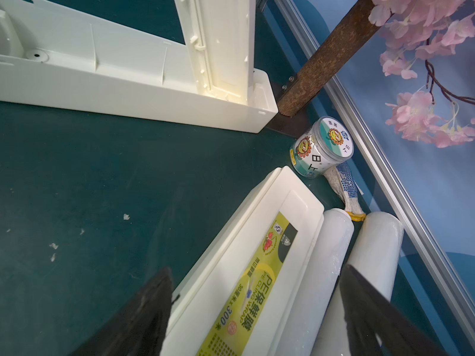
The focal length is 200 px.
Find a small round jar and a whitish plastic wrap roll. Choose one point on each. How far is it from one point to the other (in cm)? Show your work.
Small round jar: at (321, 149), depth ≈ 34.3 cm
Whitish plastic wrap roll: at (375, 252), depth ≈ 34.0 cm
Gap in the image plane ≈ 18.9 cm
Depth gap = 34.3 − 34.0 = 0.3 cm
Total distance = √(gap in the image plane² + depth gap²) = √(18.9² + 0.3²) = 18.9 cm
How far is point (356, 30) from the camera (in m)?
0.28
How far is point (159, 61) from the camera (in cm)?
30.8
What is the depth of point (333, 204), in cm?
41.8
